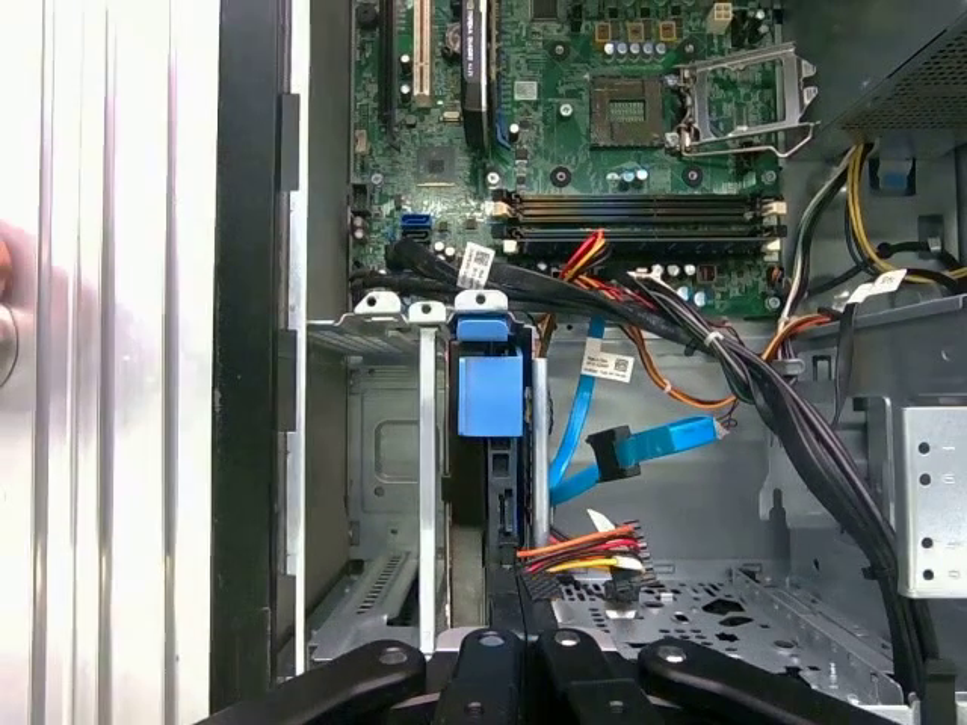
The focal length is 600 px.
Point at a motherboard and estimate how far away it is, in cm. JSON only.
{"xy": [522, 127], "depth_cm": 34.3}
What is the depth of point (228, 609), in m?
0.178
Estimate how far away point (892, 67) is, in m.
0.255
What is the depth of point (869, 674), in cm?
21.7
